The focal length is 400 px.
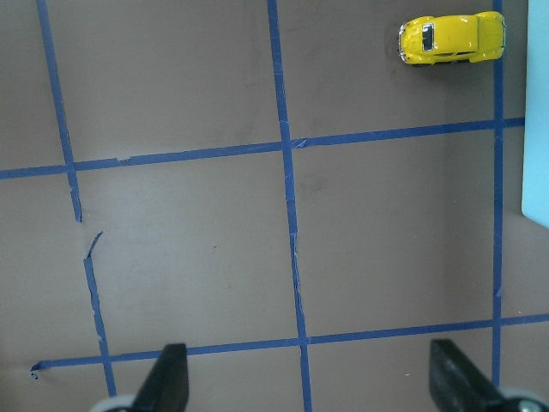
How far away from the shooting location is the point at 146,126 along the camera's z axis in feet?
1.45

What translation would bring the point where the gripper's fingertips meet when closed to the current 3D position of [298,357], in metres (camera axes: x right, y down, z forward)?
(0.013, 0.134, 0.338)

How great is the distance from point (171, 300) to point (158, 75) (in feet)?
0.86

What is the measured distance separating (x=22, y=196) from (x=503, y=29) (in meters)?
0.56

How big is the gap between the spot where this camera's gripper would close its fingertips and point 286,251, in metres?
0.31

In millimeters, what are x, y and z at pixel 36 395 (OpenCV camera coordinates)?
(-313, 247, 506)

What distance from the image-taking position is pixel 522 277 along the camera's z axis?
47.9cm

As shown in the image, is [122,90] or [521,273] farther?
[521,273]

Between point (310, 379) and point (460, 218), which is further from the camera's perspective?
point (310, 379)

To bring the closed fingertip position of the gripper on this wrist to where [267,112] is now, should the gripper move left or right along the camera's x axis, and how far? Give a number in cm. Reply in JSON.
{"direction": "left", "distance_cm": 2.5}

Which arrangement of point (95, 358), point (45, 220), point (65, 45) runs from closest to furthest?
point (65, 45) < point (45, 220) < point (95, 358)

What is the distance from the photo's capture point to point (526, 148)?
442 millimetres

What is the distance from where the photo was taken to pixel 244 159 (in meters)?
0.45

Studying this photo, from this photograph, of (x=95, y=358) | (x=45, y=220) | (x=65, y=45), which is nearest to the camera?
(x=65, y=45)

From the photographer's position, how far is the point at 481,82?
437 mm

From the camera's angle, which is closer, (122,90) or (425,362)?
(122,90)

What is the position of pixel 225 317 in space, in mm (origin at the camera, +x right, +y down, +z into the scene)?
(-67, 140, 487)

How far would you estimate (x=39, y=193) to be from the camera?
0.46 m

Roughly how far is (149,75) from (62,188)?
0.541 ft

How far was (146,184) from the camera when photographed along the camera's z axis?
0.46 m

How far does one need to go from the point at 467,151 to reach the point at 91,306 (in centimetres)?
48.2

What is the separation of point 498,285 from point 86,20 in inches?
22.04

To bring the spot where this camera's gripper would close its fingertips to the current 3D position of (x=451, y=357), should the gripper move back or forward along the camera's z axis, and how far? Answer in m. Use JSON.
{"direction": "back", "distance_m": 0.030}

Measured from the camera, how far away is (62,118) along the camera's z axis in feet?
1.44

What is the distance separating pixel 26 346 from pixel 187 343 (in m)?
0.20

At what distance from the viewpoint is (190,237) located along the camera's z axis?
1.532ft

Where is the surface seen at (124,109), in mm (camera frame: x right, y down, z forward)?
(-171, -104, 438)
